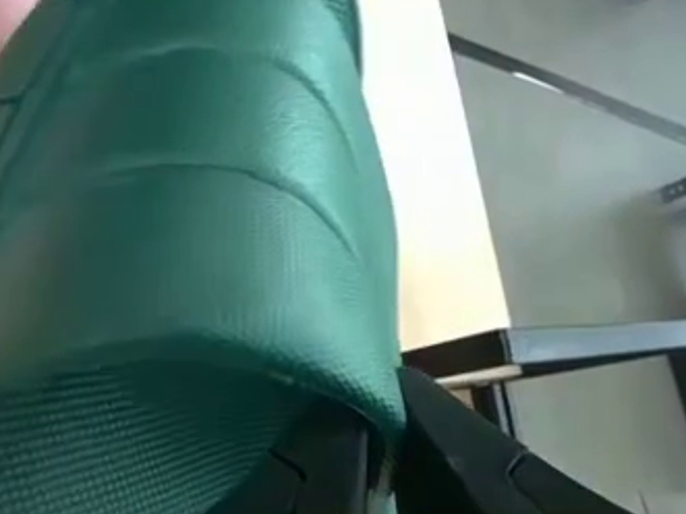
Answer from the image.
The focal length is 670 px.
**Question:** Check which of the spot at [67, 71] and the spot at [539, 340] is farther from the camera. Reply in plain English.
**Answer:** The farther one is the spot at [539, 340].

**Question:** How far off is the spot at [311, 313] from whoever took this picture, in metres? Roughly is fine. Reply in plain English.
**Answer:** Its depth is about 0.08 metres.

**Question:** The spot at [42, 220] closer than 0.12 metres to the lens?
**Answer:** Yes

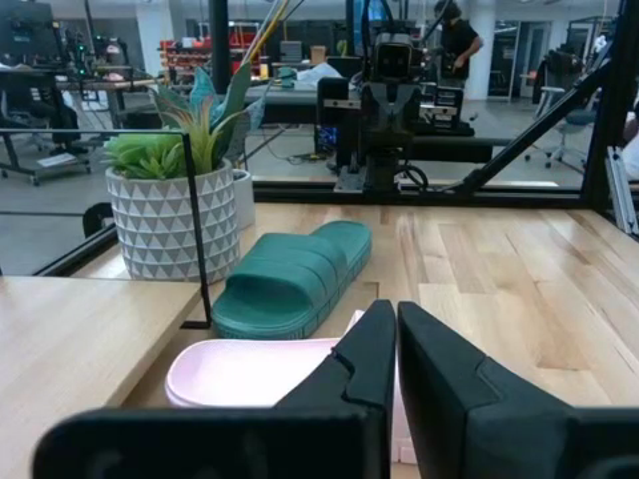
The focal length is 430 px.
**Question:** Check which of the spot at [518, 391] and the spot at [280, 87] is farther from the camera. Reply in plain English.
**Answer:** The farther one is the spot at [280, 87].

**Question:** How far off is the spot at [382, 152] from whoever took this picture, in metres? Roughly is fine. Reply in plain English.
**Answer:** Its depth is about 0.73 metres.

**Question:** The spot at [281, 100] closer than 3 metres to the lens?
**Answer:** Yes

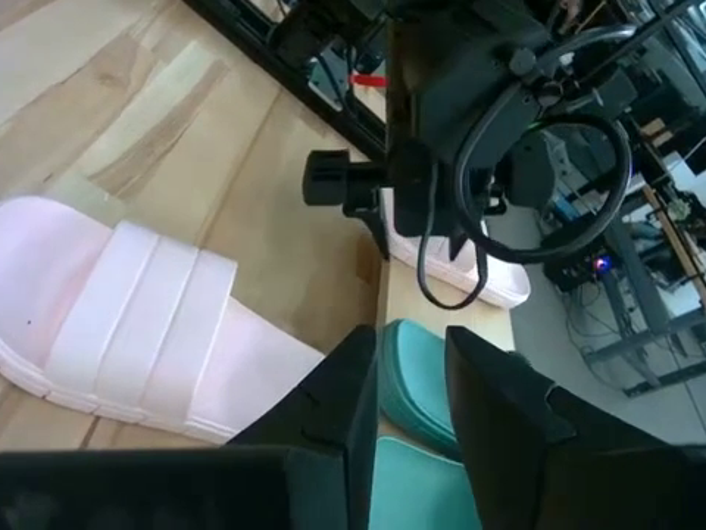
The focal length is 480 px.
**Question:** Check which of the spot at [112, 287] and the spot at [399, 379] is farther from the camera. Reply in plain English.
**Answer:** The farther one is the spot at [399, 379].

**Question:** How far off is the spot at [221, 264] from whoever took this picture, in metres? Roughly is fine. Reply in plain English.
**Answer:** Its depth is about 0.29 metres.

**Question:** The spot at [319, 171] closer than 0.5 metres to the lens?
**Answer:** Yes

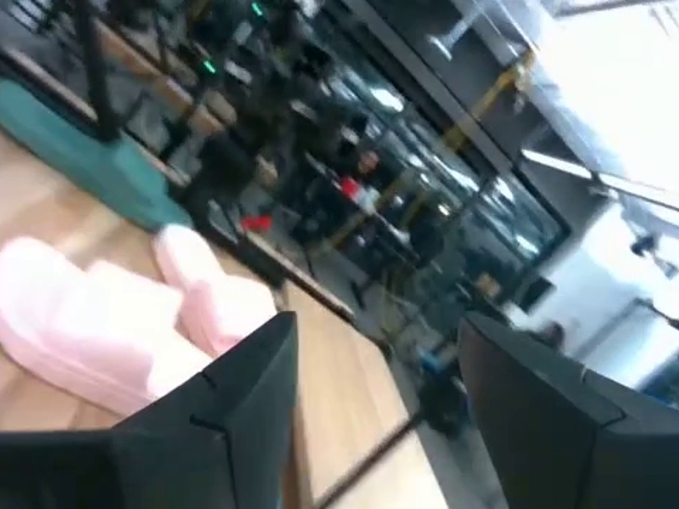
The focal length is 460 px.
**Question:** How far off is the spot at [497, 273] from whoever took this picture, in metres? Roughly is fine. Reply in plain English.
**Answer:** Its depth is about 4.67 metres.

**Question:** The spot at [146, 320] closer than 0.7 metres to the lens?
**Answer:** Yes

